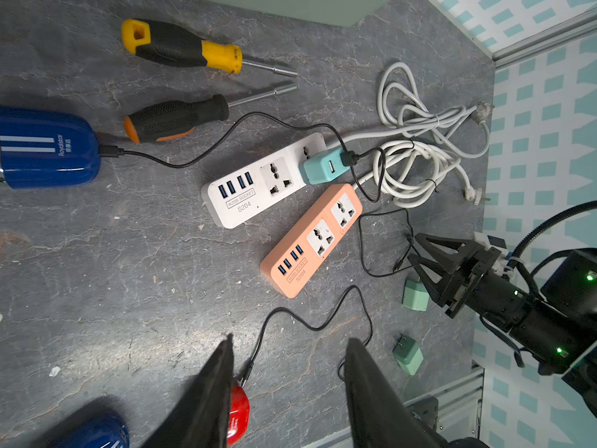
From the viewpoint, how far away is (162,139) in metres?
0.227

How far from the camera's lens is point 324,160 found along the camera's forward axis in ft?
0.851

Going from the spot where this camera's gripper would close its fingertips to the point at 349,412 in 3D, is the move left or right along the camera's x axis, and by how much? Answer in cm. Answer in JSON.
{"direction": "right", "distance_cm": 2.2}

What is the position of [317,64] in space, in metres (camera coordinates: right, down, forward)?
(0.026, -0.205, 0.340)

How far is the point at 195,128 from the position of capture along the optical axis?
260 millimetres

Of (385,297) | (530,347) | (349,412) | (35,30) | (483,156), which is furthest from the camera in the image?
(483,156)

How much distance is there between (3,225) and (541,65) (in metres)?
0.973

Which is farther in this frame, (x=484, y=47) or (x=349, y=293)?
(x=484, y=47)

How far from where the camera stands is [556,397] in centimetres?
54.5

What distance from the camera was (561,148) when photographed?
565mm

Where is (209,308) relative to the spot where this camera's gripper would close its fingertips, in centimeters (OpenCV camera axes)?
(-9.6, 4.0, 18.1)

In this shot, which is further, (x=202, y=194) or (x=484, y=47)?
(x=484, y=47)

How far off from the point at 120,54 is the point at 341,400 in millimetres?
493

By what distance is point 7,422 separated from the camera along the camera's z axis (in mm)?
195

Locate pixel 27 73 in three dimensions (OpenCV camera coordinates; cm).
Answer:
(-22.2, -11.5, 19.1)

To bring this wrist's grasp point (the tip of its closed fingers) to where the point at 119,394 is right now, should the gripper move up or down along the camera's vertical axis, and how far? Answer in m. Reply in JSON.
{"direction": "down", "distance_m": 0.104}

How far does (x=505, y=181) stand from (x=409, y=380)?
0.510 m

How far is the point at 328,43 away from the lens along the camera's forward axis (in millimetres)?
349

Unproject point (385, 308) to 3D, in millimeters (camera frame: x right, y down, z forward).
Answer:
(149, 136, 439)

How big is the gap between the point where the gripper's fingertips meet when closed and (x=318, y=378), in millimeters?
315

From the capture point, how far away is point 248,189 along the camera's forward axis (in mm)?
263

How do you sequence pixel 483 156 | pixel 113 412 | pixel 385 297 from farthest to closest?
pixel 483 156
pixel 385 297
pixel 113 412

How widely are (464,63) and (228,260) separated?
625 millimetres

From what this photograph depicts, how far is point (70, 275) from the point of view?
0.212 m

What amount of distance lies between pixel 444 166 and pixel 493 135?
355mm

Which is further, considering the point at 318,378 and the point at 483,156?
the point at 483,156

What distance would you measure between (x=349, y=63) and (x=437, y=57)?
0.241 meters
